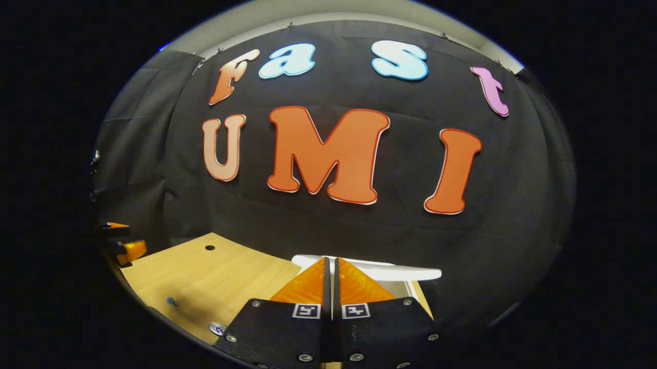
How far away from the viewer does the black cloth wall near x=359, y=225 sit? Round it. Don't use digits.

forty-nine centimetres

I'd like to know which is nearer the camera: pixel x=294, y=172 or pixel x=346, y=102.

pixel x=346, y=102

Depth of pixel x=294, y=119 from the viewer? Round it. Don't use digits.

forty-four centimetres

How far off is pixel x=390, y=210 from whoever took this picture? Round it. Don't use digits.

forty-six centimetres

